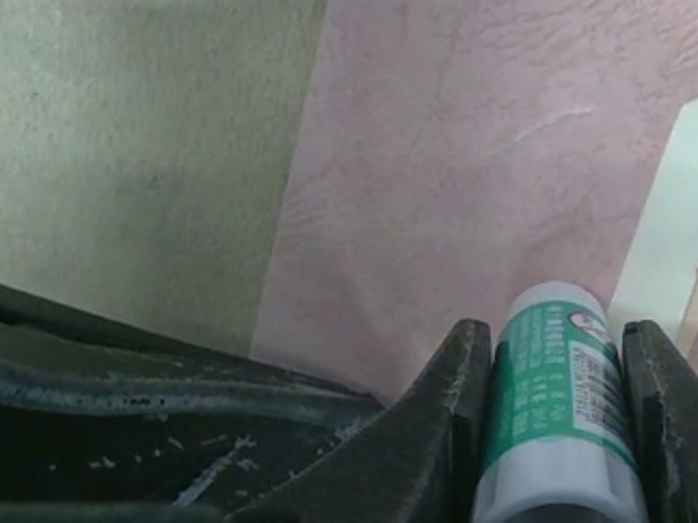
(1) Estimate, in the real 3D scene, the distance from the point at (83, 236) to the point at (98, 18).
A. 1.0 cm
B. 4.0 cm
C. 1.5 cm
D. 2.5 cm
Solution: B
(2) Estimate, in the real 3D scene, the distance from the point at (59, 141) to the point at (275, 65).
A. 8.0 cm
B. 2.4 cm
C. 4.4 cm
Solution: C
(3) Estimate, in the real 3D scene, the distance from the point at (9, 385) to the point at (387, 173).
A. 14.5 cm
B. 28.1 cm
C. 3.9 cm
D. 7.5 cm
Solution: D
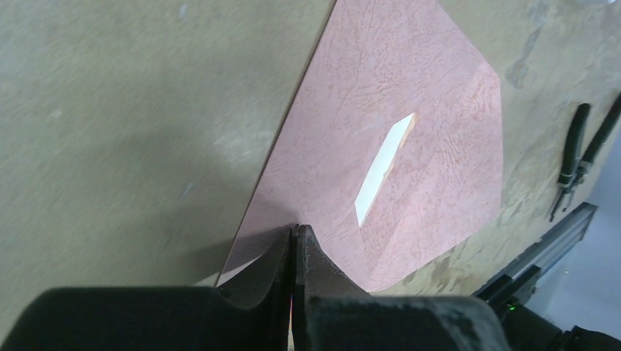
(4) Estimate, in the real 3D scene, the distance from the point at (247, 17) to the point at (246, 75).
Solution: 1.9 cm.
(5) Estimate, in the real 3D scene, the distance from the point at (421, 284) to the point at (480, 29).
A. 19.4 cm
B. 11.9 cm
Solution: A
(6) Estimate, in the real 3D scene, the distance from the point at (131, 280) to the point at (603, 121).
A. 52.1 cm
B. 99.7 cm
C. 364.6 cm
D. 190.7 cm
Solution: A
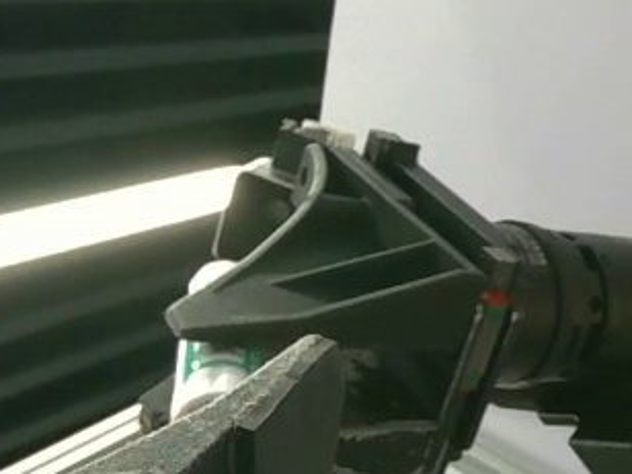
(7) Estimate, in the real 3D scene, the distance from the point at (23, 85) to the point at (257, 11).
A. 65.5 cm
B. 29.8 cm
C. 13.6 cm
Solution: A
(8) Estimate, in the real 3D scene, the distance from the point at (589, 21) to the point at (509, 440).
A. 23.4 cm
B. 41.9 cm
C. 13.1 cm
Solution: B
(9) Estimate, in the real 3D scene, the distance from the point at (76, 148) to the point at (253, 413).
A. 55.1 cm
B. 238.1 cm
C. 26.5 cm
D. 114.5 cm
Solution: B
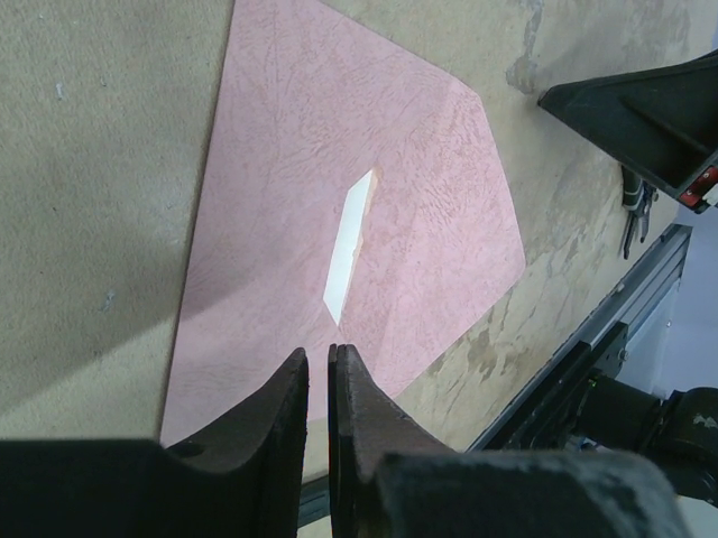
(10) Estimate, in the real 3D scene, the distance from the point at (61, 362) to the point at (462, 356).
A. 42.3 cm
B. 77.8 cm
C. 23.1 cm
Solution: C
(11) Estimate, in the real 3D scene, the distance from the point at (356, 160) to the point at (533, 390).
A. 7.4 cm
B. 31.2 cm
C. 12.0 cm
D. 19.3 cm
Solution: B
(12) Estimate, in the real 3D scene, the distance from the point at (117, 158) to the point at (502, 62).
A. 49.3 cm
B. 19.4 cm
C. 30.9 cm
Solution: B
